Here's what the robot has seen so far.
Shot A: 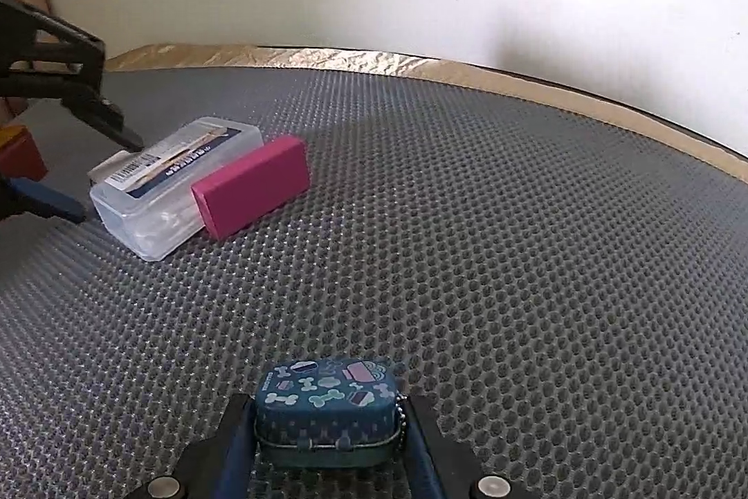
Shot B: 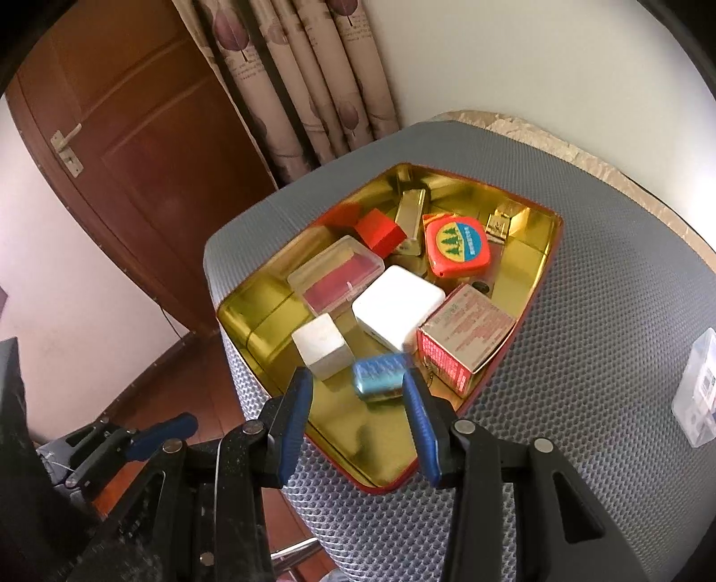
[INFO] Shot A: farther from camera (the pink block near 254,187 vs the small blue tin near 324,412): the pink block
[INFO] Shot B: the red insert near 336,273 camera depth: 22 centimetres
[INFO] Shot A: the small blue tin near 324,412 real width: 4 centimetres
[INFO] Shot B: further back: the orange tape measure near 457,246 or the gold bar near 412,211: the gold bar
